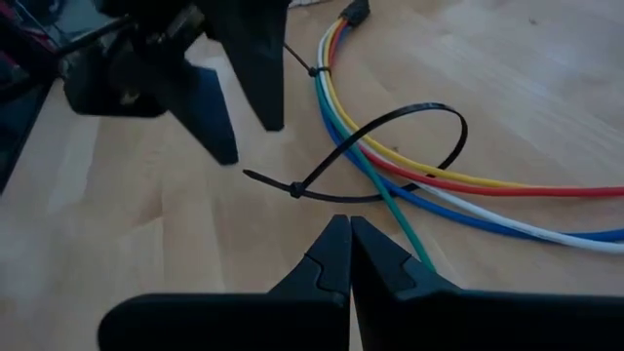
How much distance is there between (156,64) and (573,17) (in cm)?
34.2

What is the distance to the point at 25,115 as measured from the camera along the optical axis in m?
0.50

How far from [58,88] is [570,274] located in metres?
0.71

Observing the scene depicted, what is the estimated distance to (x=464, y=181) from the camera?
20.2 cm

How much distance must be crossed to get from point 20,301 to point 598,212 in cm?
40.5

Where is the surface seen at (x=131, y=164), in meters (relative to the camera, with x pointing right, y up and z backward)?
(-0.189, 0.013, -0.327)

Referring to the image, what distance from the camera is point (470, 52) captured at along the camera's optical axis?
0.29 m

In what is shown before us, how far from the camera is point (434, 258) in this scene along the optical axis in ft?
0.58

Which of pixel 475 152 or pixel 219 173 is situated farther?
pixel 219 173

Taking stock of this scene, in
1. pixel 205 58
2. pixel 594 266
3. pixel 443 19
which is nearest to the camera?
pixel 594 266

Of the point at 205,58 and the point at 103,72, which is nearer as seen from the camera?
the point at 103,72

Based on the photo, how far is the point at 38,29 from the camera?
1.680ft

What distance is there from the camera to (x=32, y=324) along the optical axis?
235 mm

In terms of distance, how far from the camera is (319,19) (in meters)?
0.40

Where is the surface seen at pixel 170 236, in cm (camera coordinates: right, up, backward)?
(-11.3, -4.7, -24.8)

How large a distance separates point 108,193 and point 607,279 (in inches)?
14.82

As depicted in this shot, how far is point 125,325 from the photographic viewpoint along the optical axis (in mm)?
36

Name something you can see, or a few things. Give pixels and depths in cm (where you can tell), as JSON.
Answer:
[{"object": "cables", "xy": [468, 190]}, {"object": "ziptie", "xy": [391, 146], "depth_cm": 23.9}]
